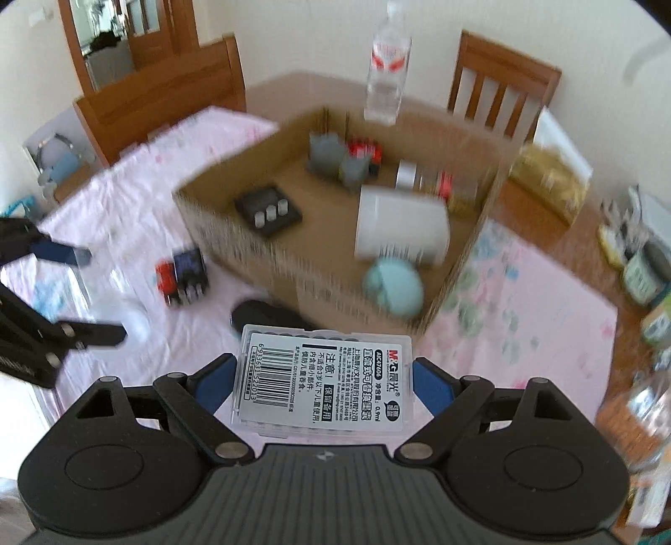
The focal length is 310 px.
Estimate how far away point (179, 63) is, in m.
0.488
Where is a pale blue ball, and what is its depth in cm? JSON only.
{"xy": [392, 282], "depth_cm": 25.1}
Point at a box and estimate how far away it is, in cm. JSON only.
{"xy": [287, 271], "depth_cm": 22.3}
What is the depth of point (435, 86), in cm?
101.4
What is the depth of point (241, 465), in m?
0.053
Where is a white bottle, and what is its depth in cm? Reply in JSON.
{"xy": [392, 44], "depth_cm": 36.2}
